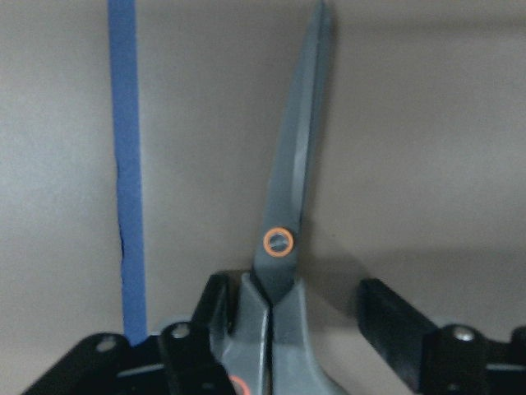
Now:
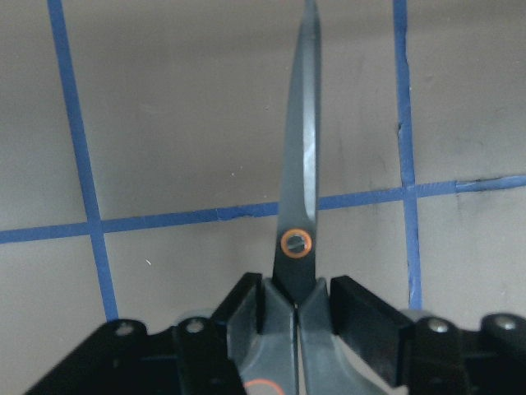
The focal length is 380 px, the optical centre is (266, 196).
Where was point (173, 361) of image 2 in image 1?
on the gripper
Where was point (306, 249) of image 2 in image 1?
moved
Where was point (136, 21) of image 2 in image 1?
out of view
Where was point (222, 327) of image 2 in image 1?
on the gripper
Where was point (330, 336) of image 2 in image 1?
moved
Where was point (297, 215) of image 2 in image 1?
moved
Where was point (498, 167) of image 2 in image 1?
out of view
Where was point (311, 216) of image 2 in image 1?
moved
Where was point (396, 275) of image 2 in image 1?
out of view
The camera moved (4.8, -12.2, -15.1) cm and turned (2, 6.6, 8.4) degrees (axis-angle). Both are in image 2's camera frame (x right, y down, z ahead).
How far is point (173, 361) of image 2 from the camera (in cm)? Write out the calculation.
Same point in image 1: it moves with the camera, so can't triangulate
Depth ≈ 10.0 cm
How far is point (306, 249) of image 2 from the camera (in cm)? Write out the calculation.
Same point in image 1: it moved, so can't triangulate
Depth ≈ 13.7 cm
